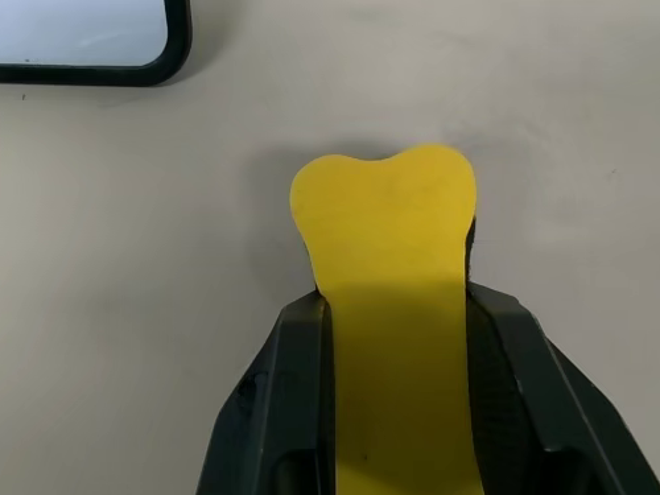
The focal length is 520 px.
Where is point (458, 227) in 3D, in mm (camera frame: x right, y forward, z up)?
(22, 90, 3)

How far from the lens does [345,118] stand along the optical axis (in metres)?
0.12

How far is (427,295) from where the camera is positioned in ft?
0.29

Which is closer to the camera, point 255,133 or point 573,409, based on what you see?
point 573,409

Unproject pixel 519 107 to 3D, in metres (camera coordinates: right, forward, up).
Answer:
(0.043, 0.116, 0.032)

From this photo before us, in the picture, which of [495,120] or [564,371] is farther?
[495,120]

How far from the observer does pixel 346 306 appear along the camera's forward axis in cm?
8.9

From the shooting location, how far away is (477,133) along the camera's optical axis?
0.380ft

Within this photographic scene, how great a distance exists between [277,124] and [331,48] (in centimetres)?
2.1

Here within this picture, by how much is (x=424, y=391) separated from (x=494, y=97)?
0.225 ft

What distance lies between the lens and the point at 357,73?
0.381 ft

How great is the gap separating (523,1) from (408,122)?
3.8 cm

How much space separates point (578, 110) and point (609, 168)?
0.59 inches

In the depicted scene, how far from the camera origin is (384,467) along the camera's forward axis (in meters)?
0.09

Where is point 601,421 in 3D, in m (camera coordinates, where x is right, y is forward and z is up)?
(0.033, 0.062, -0.021)

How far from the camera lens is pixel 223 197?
4.63 inches

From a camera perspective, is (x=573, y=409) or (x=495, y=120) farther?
(x=495, y=120)

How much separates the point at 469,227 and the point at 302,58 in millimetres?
55

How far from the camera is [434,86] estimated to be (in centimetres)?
11.6

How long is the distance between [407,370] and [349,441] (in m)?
0.02

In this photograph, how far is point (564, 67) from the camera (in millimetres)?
117
